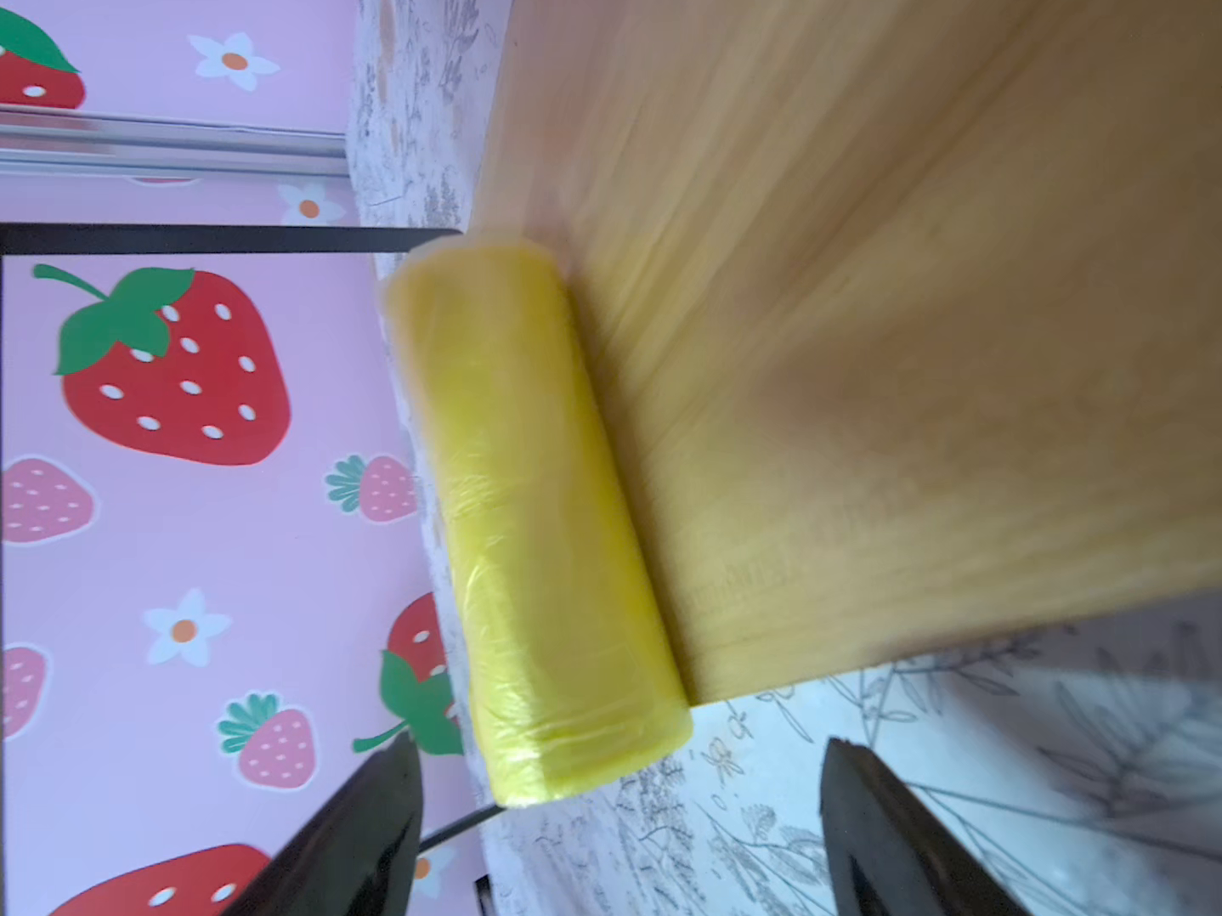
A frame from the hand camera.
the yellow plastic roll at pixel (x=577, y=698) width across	49 mm
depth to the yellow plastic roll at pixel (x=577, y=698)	140 mm
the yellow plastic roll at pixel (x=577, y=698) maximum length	137 mm
